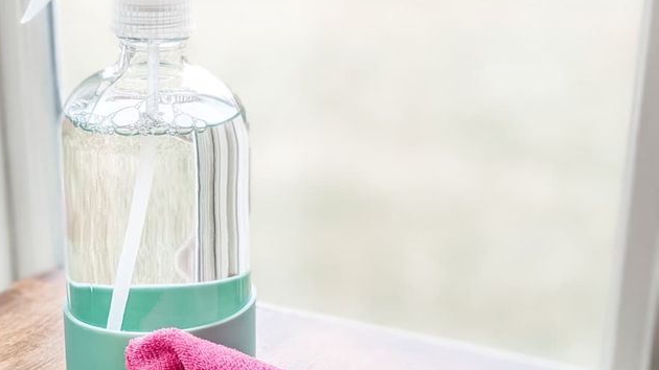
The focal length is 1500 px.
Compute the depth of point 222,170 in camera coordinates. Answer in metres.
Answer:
Estimated at 0.643 metres.
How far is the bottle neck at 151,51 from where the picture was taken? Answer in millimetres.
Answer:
Depth: 615 millimetres.
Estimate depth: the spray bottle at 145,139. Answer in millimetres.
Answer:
About 620 millimetres from the camera.
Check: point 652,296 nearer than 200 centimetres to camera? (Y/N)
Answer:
Y
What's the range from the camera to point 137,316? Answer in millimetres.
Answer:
638 millimetres, roughly.
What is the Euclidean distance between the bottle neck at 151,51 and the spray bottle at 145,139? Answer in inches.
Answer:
roughly 1.4 inches
